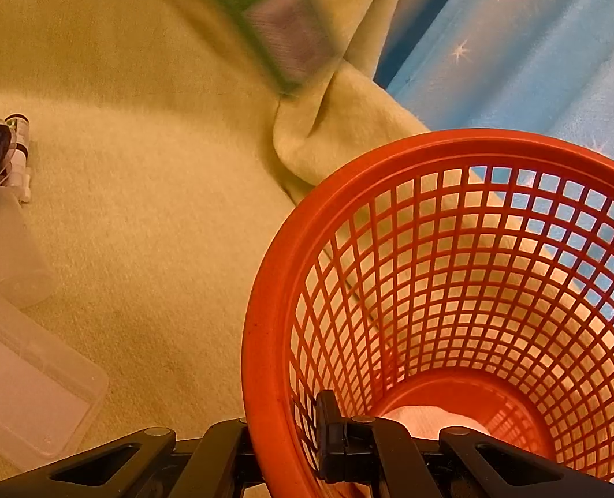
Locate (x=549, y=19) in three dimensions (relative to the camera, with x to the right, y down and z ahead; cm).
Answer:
(30.4, -30.2, 43.5)

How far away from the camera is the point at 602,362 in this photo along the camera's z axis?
0.534 feet

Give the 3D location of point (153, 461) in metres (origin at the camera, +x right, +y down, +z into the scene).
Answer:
(-0.029, 0.039, 0.070)

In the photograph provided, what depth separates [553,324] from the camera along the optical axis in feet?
0.607

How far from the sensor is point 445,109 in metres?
0.520

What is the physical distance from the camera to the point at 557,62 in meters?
0.429

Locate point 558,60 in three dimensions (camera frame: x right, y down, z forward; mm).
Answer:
(302, -237, 427)

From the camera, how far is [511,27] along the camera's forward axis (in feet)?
1.500

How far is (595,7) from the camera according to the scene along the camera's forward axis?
38.8cm

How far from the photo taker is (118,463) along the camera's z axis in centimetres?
7.0

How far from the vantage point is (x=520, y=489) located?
58 mm

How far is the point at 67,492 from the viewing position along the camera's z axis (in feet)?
0.182
